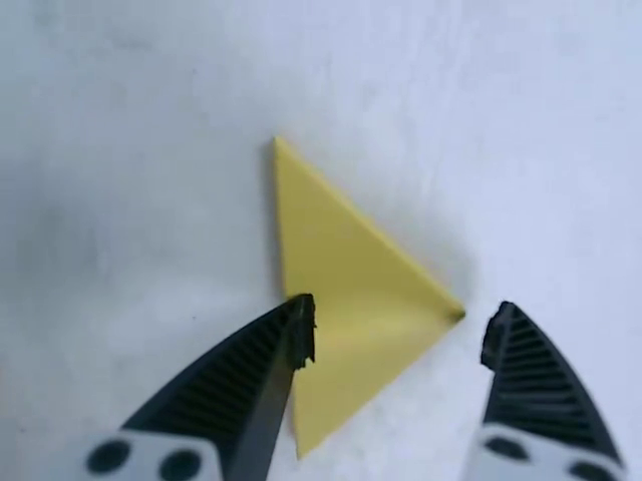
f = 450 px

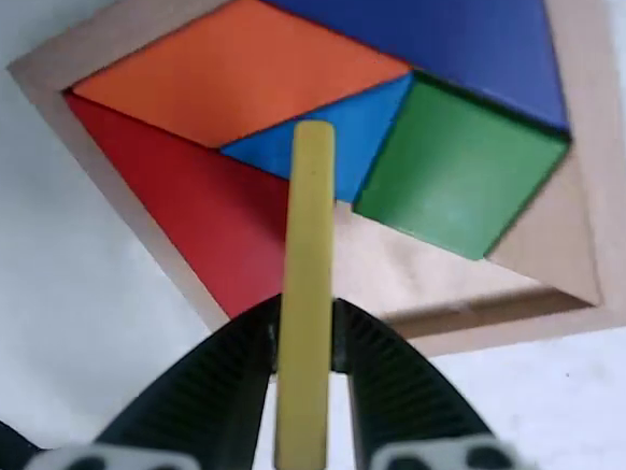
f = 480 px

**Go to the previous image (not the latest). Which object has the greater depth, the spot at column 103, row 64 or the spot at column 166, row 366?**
The spot at column 166, row 366.

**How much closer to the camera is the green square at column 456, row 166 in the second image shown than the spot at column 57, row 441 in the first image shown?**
2.7 cm.

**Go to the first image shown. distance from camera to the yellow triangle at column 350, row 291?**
Around 12.5 cm.

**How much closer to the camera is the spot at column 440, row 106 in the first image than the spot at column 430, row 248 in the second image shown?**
2.5 cm.

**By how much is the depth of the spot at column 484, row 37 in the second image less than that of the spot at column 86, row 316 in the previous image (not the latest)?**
3.0 cm.

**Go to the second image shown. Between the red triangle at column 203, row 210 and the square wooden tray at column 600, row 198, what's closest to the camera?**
The square wooden tray.

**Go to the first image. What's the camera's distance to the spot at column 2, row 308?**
Around 12.7 cm.

